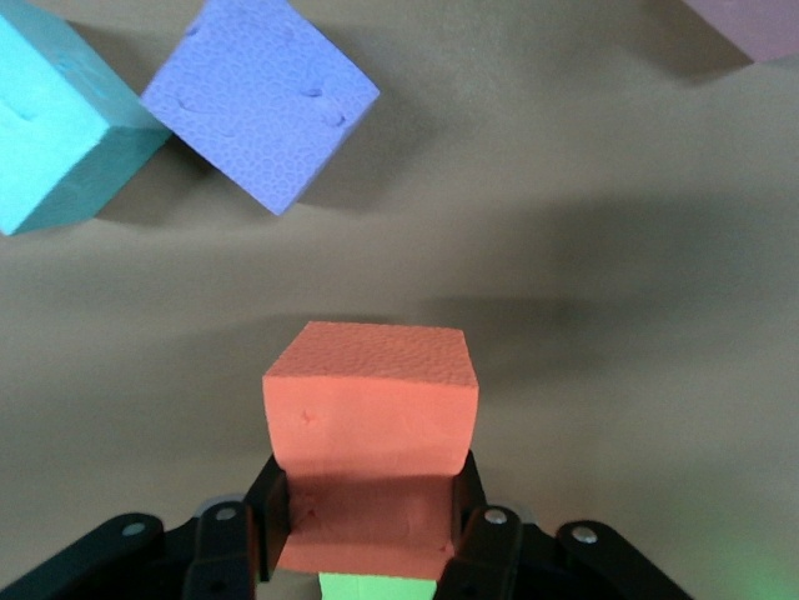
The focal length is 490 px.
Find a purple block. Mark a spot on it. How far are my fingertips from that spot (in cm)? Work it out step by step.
Where the fingertips would meet: at (373, 488), depth ≈ 16.4 cm
Purple block: at (256, 90), depth ≈ 16.7 cm
Forward = object depth − fingertip depth = 16.7 − 16.4 = 0.3 cm
Right of the fingertips ≈ -4.1 cm
Down from the fingertips ≈ -13.7 cm
Total distance = √(forward² + right² + down²) = √(0.3² + (-4.1)² + (-13.7)²) = 14.3 cm
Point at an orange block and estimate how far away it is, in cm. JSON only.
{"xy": [370, 403], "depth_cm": 12.7}
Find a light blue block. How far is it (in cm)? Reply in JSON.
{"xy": [79, 131], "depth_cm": 16.5}
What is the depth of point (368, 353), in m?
0.145
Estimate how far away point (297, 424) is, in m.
0.131
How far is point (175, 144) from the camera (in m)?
0.225
